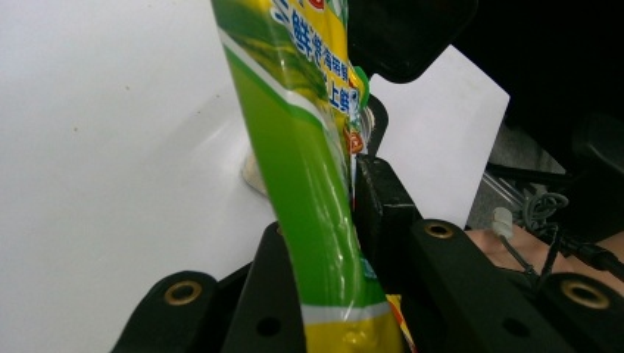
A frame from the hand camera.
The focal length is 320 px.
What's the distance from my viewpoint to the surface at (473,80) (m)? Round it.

0.41 m

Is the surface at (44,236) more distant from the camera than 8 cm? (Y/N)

Y

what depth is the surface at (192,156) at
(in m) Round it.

0.24 m

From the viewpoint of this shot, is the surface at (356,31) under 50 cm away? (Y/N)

Y

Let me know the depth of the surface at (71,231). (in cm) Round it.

20 cm

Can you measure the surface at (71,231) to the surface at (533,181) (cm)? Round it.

153 cm

